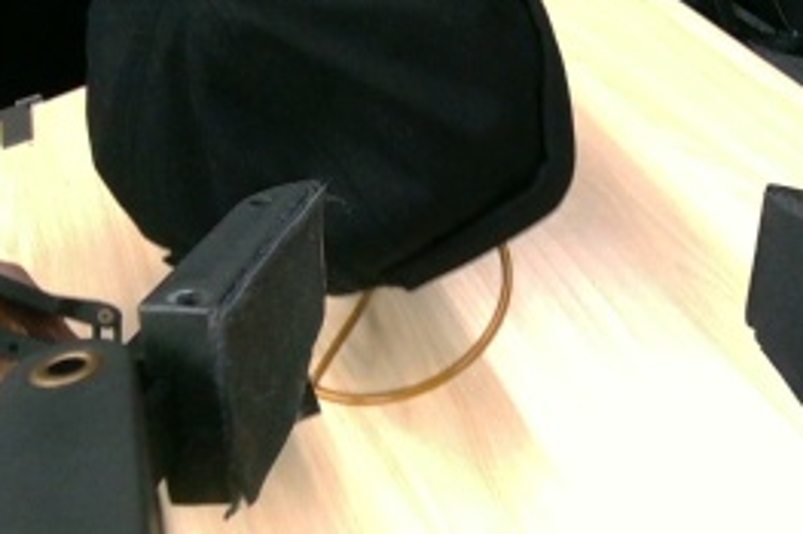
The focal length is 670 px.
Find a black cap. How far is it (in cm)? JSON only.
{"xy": [322, 47], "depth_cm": 19.6}
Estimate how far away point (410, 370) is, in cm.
36.7
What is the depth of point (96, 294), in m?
0.41
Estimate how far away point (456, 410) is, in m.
0.35
